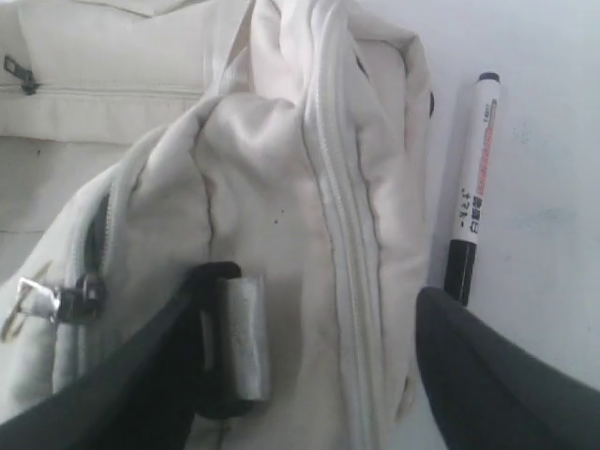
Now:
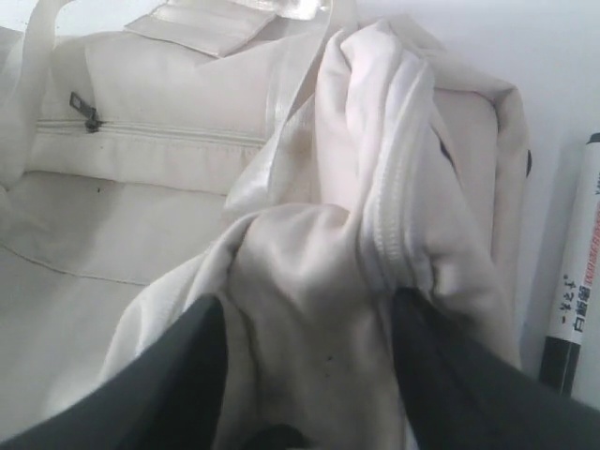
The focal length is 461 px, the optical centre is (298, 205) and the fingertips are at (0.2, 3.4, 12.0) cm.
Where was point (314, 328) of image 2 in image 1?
[268, 188]
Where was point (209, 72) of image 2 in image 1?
[146, 31]
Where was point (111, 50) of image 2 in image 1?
[45, 13]
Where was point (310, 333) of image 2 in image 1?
[263, 194]
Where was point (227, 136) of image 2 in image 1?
[167, 90]
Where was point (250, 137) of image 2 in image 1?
[190, 90]
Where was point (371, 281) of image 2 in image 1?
[313, 154]
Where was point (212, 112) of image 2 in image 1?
[151, 67]
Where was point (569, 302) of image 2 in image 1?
[466, 210]
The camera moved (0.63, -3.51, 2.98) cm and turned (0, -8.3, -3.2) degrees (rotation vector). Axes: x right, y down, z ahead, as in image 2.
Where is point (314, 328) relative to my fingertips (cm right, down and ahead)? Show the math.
In image 1: (268, 188)
Lens distortion: small
Without the rotation = (268, 188) rotated by (0, 8.3, 3.2) degrees = (336, 188)
Disparity in y = 188 - 328 = -140 px
Pixels from centre = 188 - 205 = -17 px
Depth = (focal length * move down - pixels from centre * move ahead) / disparity = (461 * (-3.51) - (-17) * 2.98) / (-140) = (-1618.11 - (-50.66)) / (-140) = -1567.45 / (-140) = 11.2 cm
Right of the camera = (x - centre x) * depth / focal length = (314 - 298) * 11.2 / 461 = 0.4 cm
Down from the camera = (y - centre y) * depth / focal length = (328 - 205) * 11.2 / 461 = 3.0 cm
Offset = (right, down, depth) - fingertips = (0.4, 3.0, 11.2) - (0.2, 3.4, 12.0) = (0.2, -0.4, -0.8) cm
If I closed now, would that point be between the fingertips? yes
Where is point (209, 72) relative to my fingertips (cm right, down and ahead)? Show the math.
In image 1: (146, 31)
Lens distortion: small
Without the rotation = (146, 31) rotated by (0, 8.3, 3.2) degrees = (227, 31)
Disparity in y = 31 - 72 = -41 px
Pixels from centre = 31 - 205 = -174 px
Depth = (focal length * move down - pixels from centre * move ahead) / disparity = (461 * (-3.51) - (-174) * 2.98) / (-41) = (-1618.11 - (-518.52)) / (-41) = -1099.59 / (-41) = 26.8 cm
Right of the camera = (x - centre x) * depth / focal length = (209 - 298) * 26.8 / 461 = -5.2 cm
Down from the camera = (y - centre y) * depth / focal length = (72 - 205) * 26.8 / 461 = -7.7 cm
Offset = (right, down, depth) - fingertips = (-5.2, -7.7, 26.8) - (0.2, 3.4, 12.0) = (-5.4, -11.1, 14.8) cm
If I closed now, would that point be between the fingertips? no
